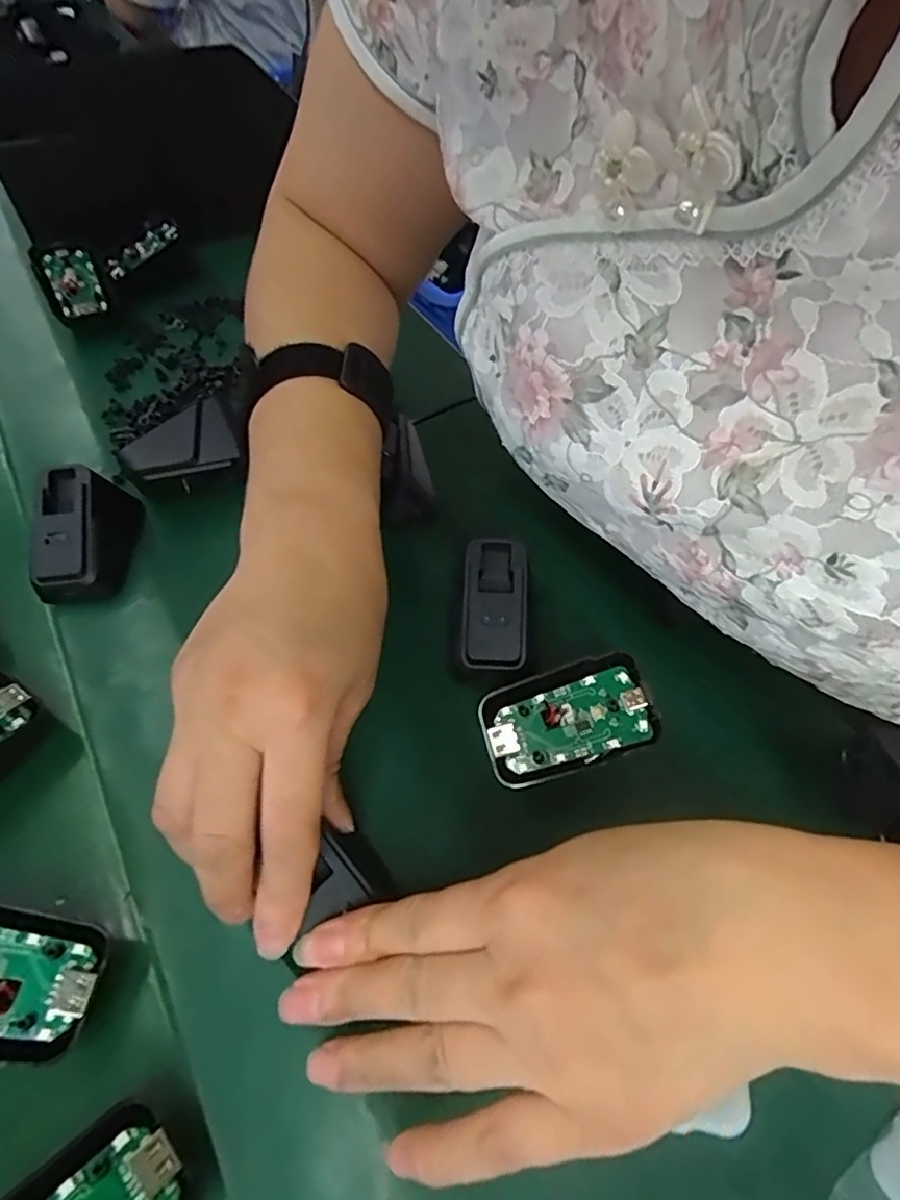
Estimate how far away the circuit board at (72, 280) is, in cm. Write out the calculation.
Endpoints: (60, 247), (86, 319)
Actual size ≈ 5.8 cm
Size in pixels = √((86 - 60)² + (319 - 247)²) = 77 px
Focal length ≈ 610 px
Depth = focal length × actual size / size in pixels = 610 × 5.8 / 77 = 45.9 cm
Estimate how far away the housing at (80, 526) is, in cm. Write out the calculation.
Endpoints: (82, 465), (82, 603)
Actual size ≈ 7.1 cm
Size in pixels = 603 - 465 = 138 px
Depth = focal length × actual size / size in pixels = 610 × 7.1 / 138 = 31.4 cm
